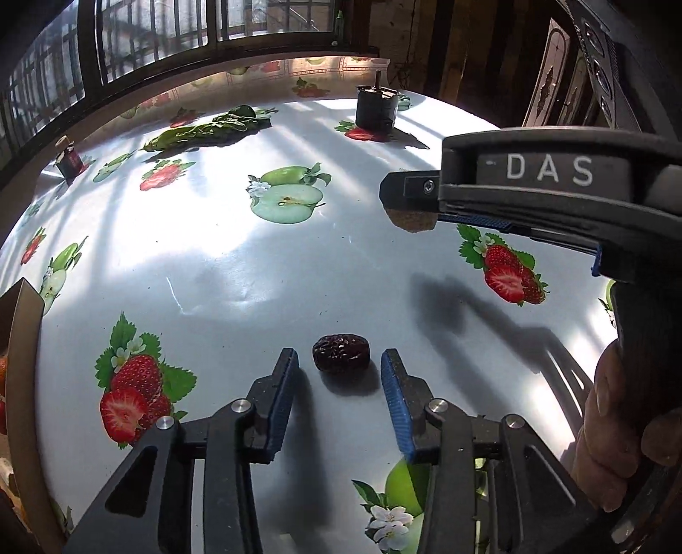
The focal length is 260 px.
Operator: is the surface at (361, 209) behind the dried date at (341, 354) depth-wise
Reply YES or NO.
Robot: YES
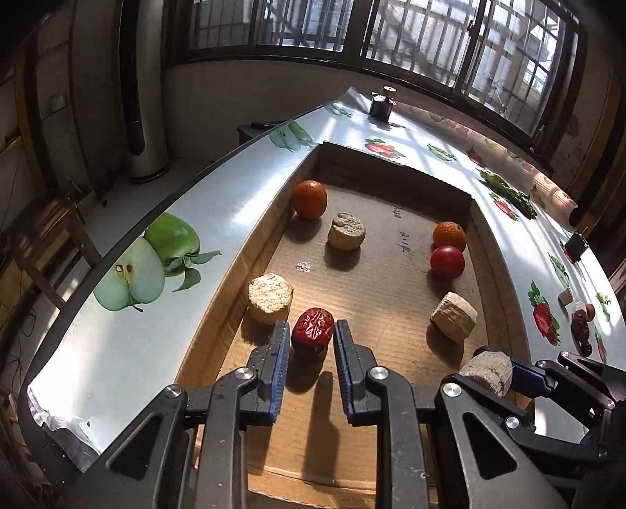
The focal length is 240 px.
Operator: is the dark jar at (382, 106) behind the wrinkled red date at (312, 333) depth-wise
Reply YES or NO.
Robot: YES
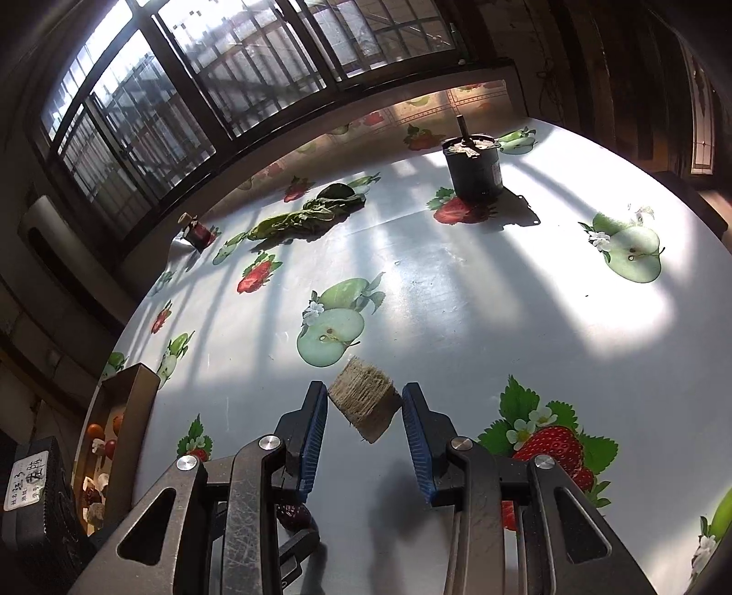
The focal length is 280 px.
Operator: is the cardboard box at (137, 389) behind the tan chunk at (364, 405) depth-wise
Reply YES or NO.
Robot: YES
